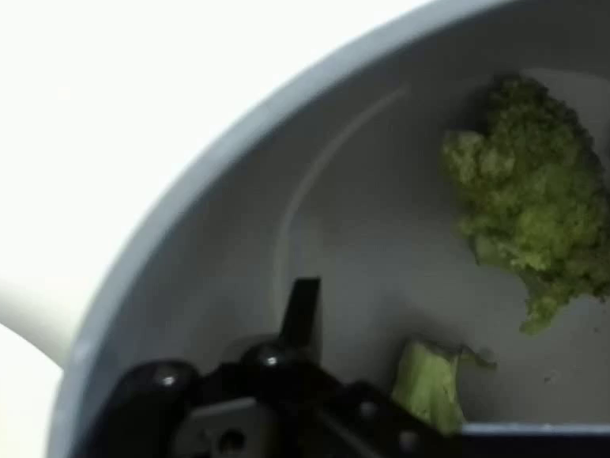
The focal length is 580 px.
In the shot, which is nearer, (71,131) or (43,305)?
(71,131)

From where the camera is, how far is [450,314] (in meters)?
0.197

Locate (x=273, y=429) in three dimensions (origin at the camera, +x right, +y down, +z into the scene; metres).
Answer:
(-0.006, 0.039, 0.113)

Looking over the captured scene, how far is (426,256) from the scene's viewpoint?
0.630 feet

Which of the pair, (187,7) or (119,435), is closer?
(119,435)

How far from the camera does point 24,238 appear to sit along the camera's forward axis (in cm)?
21.6

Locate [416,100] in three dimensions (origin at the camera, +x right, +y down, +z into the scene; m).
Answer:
(0.035, -0.040, 0.177)

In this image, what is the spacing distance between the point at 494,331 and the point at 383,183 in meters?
0.066

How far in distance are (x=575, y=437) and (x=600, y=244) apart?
86 millimetres

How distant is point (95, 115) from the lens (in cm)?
19.8

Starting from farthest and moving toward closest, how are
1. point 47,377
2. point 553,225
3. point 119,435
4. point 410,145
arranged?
point 47,377 → point 410,145 → point 553,225 → point 119,435

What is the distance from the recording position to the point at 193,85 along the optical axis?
19.2cm

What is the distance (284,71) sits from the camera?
187mm

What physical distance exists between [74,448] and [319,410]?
0.043 metres

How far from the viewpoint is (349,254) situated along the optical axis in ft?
0.633

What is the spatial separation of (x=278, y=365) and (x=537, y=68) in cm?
11.9

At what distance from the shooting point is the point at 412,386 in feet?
0.584
